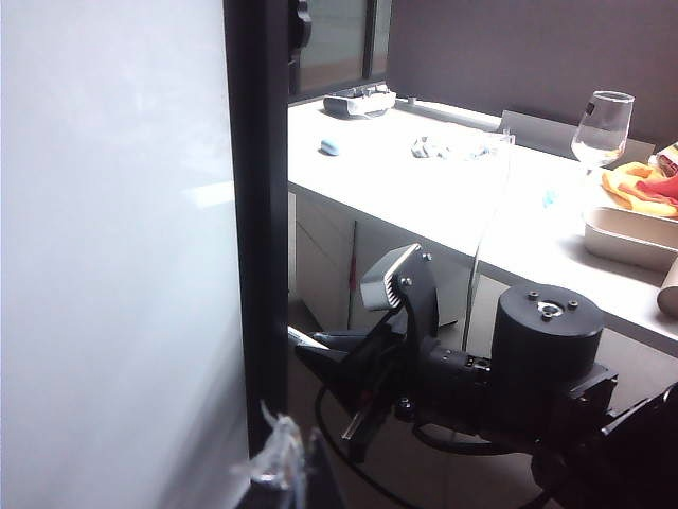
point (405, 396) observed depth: 0.356 meters
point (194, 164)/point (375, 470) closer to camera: Point (194, 164)
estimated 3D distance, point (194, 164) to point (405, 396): 0.218 meters
